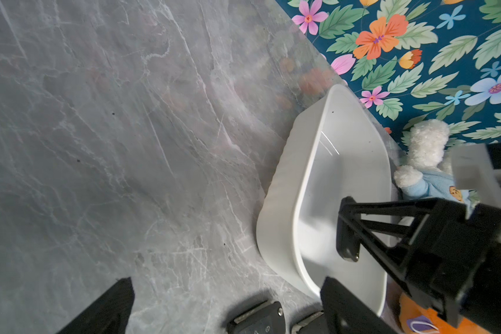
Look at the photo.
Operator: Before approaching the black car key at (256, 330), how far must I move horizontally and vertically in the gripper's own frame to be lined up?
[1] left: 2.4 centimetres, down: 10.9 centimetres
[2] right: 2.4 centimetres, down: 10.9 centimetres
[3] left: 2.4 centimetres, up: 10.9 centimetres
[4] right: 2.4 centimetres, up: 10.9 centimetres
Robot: 2
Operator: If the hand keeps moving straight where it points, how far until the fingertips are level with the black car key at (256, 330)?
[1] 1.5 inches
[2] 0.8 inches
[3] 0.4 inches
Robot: 1
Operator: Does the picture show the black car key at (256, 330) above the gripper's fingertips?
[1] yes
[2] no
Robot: 2
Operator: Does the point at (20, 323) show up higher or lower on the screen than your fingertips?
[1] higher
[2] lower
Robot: 2
